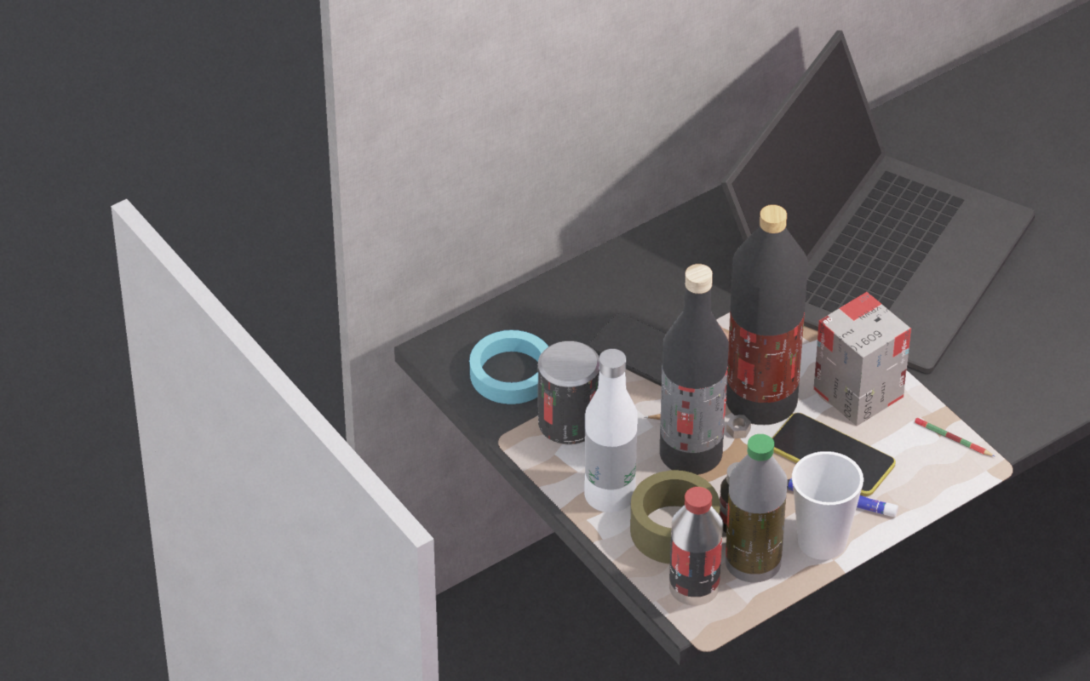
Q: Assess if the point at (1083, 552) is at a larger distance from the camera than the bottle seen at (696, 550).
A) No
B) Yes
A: B
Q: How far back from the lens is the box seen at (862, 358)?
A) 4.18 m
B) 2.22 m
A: A
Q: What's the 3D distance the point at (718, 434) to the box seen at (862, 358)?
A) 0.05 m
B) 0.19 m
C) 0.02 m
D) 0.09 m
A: B
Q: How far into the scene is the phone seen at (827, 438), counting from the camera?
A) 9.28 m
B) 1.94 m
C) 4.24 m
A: C
